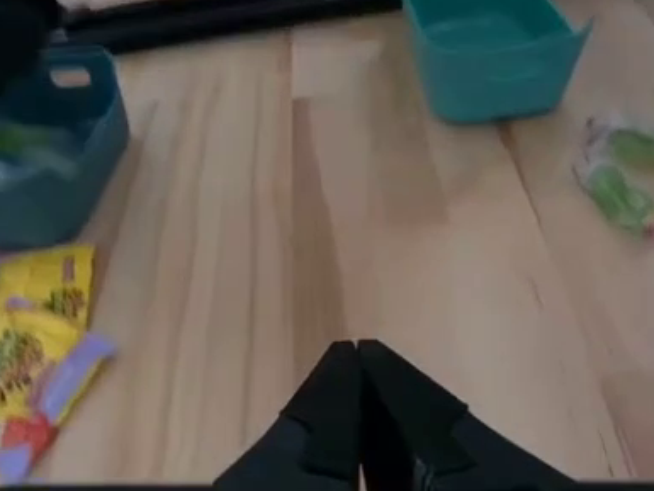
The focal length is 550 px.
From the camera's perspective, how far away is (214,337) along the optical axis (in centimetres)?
28.6

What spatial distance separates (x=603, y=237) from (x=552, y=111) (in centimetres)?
11.4

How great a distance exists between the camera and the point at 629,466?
22.1 cm

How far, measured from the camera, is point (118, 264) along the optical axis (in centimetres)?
33.2

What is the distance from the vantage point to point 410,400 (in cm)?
7.8

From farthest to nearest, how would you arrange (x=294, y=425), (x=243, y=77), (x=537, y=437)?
(x=243, y=77)
(x=537, y=437)
(x=294, y=425)

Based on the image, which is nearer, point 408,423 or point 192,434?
point 408,423

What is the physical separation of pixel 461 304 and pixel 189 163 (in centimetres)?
21.6

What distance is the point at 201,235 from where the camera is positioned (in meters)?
0.34

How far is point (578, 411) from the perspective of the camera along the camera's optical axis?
0.781 ft

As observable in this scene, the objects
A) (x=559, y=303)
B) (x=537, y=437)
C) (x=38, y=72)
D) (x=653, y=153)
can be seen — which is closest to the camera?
(x=537, y=437)

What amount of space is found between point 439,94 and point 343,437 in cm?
33.6

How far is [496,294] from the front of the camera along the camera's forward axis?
0.28 meters

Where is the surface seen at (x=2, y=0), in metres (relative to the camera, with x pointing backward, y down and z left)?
(-0.232, -0.105, 0.139)

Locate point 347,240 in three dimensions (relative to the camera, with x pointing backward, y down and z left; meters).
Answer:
(-0.322, -0.003, -0.011)

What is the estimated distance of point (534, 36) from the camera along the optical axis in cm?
42.3

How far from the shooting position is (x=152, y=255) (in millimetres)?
333

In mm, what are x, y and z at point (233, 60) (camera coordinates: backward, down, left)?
(-480, -160, 82)

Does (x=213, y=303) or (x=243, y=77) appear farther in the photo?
(x=243, y=77)

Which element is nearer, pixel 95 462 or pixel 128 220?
pixel 95 462

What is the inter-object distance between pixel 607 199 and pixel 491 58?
107 mm

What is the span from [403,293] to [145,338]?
0.14 metres

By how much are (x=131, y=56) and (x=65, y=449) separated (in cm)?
38.0
